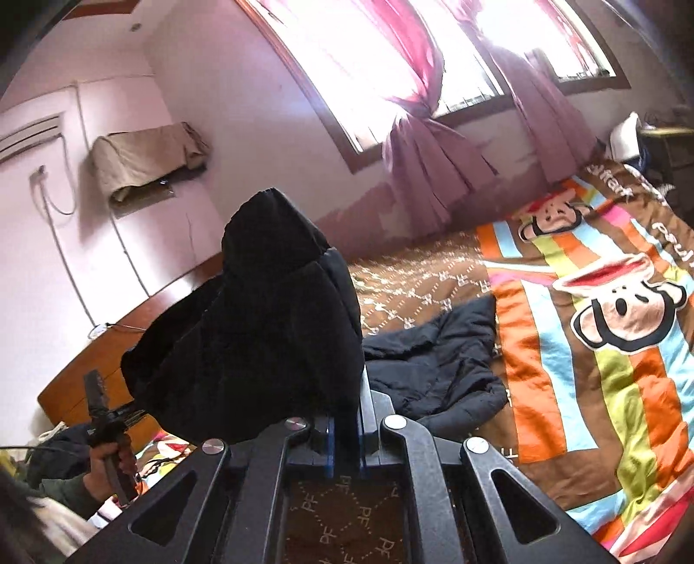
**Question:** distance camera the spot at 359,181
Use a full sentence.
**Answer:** Seen from the camera, the spot at 359,181 lies at a depth of 117.3cm.

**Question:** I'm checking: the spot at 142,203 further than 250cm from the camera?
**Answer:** Nope.

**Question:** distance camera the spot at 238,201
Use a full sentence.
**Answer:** In camera coordinates, the spot at 238,201 has a depth of 142.8cm.

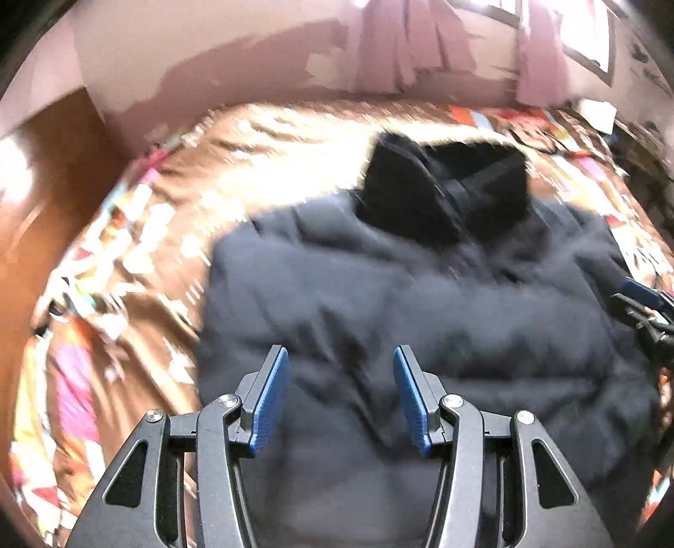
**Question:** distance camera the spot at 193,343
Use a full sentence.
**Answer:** Seen from the camera, the spot at 193,343 lies at a depth of 20.7cm.

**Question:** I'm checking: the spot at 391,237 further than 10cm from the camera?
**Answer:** Yep.

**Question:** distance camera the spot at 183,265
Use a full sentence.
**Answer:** In camera coordinates, the spot at 183,265 has a depth of 27.4cm.

